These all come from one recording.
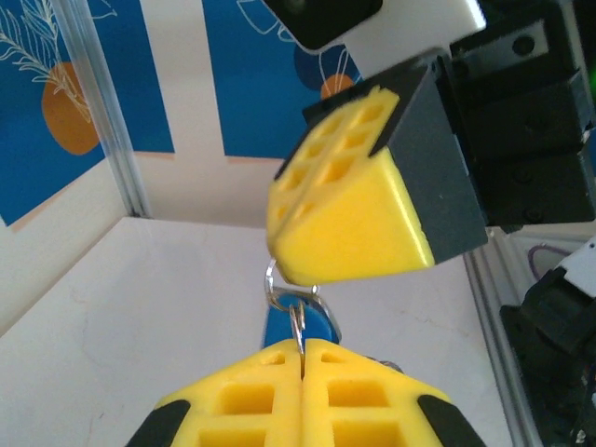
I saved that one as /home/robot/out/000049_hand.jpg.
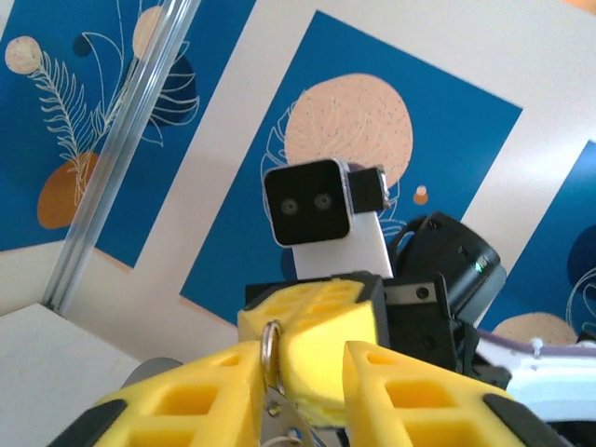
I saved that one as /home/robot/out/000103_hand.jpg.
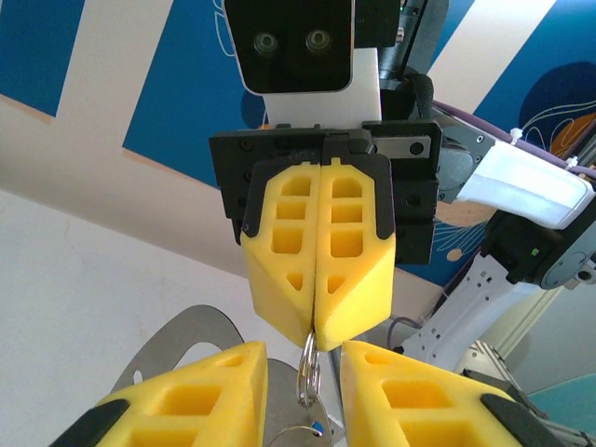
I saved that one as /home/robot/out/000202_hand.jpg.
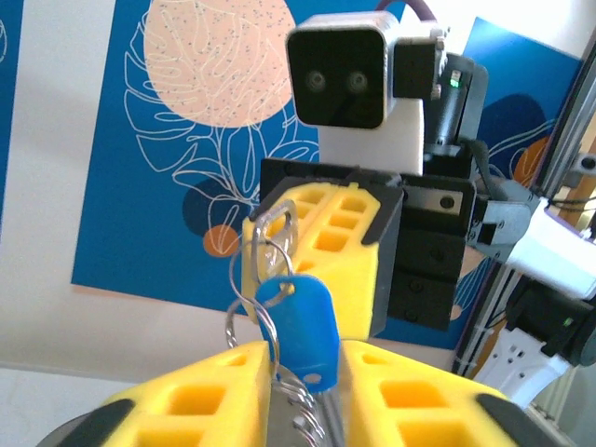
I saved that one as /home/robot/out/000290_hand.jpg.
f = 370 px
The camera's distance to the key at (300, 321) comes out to 10.0 cm.
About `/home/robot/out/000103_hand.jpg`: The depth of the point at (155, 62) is 69.0 cm.
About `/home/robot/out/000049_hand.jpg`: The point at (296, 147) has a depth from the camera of 13.6 cm.
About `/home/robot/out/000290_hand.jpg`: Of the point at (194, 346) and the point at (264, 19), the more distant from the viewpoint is the point at (194, 346).
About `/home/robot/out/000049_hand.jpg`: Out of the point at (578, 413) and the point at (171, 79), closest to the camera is the point at (578, 413).
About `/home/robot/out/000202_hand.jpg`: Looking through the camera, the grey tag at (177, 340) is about 53.2 cm away.
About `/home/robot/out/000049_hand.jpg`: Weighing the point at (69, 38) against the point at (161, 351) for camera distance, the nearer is the point at (161, 351).
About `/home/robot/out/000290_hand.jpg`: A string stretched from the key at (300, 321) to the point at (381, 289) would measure 4.0 cm.
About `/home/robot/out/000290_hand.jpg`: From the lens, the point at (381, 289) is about 12.8 cm away.
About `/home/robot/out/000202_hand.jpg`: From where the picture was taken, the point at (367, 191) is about 12.6 cm away.
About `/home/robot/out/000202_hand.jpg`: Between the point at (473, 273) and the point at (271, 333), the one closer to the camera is the point at (473, 273).
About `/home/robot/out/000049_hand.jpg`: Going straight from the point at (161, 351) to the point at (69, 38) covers 56.2 cm.
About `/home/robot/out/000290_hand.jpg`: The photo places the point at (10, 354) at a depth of 63.3 cm.
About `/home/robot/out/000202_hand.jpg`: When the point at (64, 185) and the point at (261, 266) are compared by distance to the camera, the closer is the point at (261, 266).
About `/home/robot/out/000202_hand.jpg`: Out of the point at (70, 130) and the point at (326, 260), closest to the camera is the point at (326, 260).
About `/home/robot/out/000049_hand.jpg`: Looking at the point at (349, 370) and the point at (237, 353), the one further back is the point at (237, 353).
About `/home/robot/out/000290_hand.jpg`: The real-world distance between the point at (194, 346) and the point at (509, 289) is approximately 62.9 cm.
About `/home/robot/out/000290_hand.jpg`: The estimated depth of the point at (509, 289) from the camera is 72.7 cm.
